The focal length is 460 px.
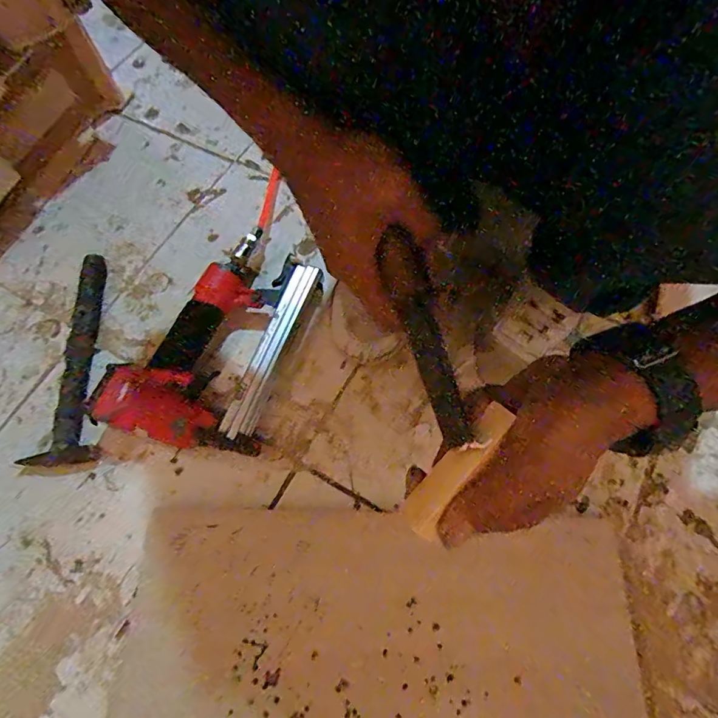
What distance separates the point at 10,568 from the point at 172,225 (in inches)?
15.78

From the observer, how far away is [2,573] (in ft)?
1.383

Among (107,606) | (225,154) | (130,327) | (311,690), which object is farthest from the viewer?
(225,154)

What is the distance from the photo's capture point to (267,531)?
42.2cm

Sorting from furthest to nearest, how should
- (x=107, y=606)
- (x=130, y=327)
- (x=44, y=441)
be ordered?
(x=130, y=327), (x=44, y=441), (x=107, y=606)

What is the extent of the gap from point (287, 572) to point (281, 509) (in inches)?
2.16

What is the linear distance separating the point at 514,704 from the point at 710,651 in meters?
0.170

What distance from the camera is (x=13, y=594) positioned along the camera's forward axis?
1.366 feet

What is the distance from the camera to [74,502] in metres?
0.444

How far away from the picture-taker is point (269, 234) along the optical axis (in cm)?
56.0

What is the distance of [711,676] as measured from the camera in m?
0.371

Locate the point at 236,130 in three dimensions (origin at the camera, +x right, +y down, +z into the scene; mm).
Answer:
(-167, -311, 624)

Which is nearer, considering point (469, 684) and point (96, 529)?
point (469, 684)

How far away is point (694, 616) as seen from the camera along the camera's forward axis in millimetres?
387

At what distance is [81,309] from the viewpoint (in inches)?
20.50

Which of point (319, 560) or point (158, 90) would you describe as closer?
point (319, 560)

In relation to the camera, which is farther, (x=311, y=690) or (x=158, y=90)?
(x=158, y=90)

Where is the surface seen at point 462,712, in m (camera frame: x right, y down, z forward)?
(0.082, 0.278, 0.360)

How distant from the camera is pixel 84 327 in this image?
513 millimetres

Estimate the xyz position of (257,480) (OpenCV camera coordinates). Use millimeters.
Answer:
(-98, 118, 443)

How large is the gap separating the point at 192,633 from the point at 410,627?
0.186 meters

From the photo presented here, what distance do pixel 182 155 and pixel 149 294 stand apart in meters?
0.220

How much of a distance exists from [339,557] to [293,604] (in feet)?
0.176
